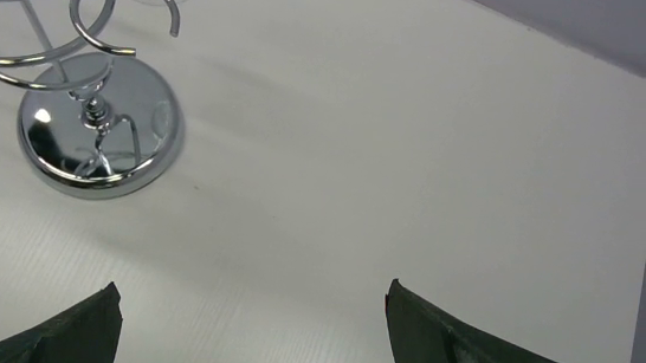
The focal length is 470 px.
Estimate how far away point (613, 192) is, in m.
0.483
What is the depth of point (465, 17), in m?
0.532
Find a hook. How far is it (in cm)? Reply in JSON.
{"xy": [117, 51], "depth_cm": 20.3}
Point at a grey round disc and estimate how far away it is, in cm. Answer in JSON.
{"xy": [57, 140], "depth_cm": 40.7}
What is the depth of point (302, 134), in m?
0.461
